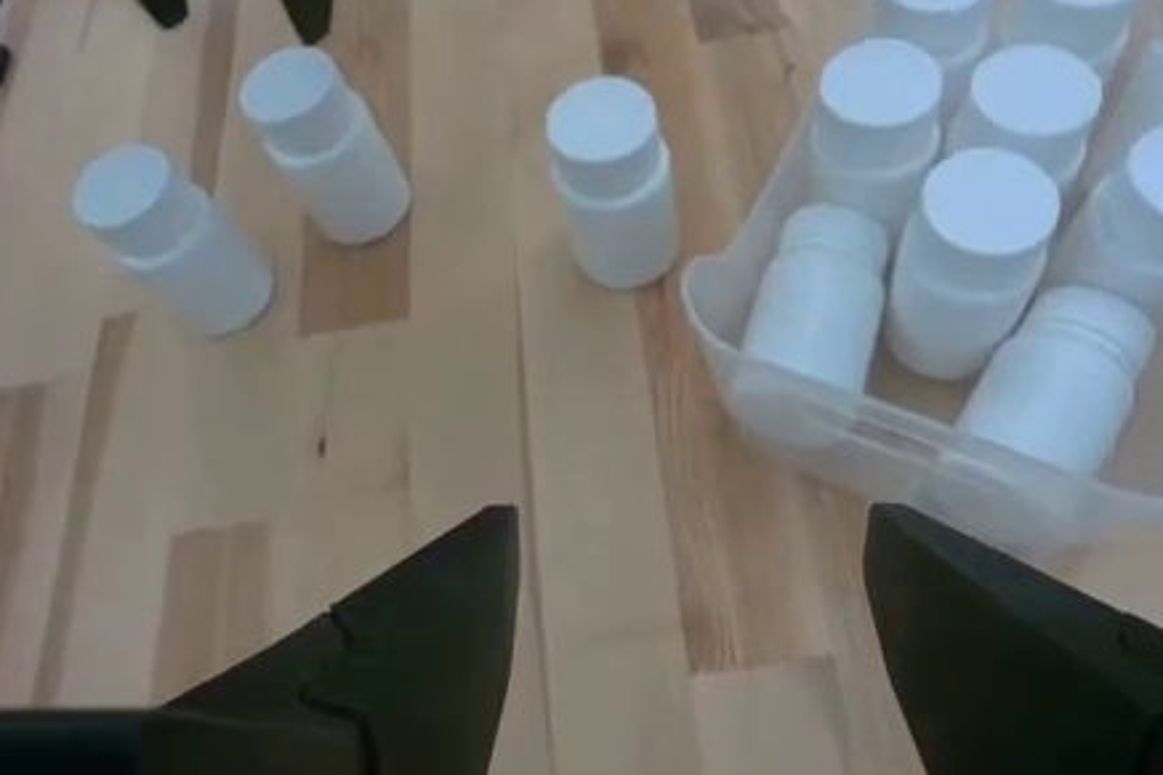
(1) teleop here, will the white cap seen at (600, 121) fit between the pads at 3 in open?
[A] No
[B] Yes
Solution: [B] Yes
(2) Give me a length estimate for the bottle seen at (304, 107). Answer in inches. No need to be exact.
Solution: 3 in
(3) Using depth, how far is the white cap seen at (600, 121) from the bottle seen at (304, 107)?
[A] 4 in
[B] 3 in
[C] 2 in
[D] 7 in
Solution: [A] 4 in
(4) Determine whether the bottle seen at (304, 107) is narrower than 0.75 in.
[A] No
[B] Yes
Solution: [A] No
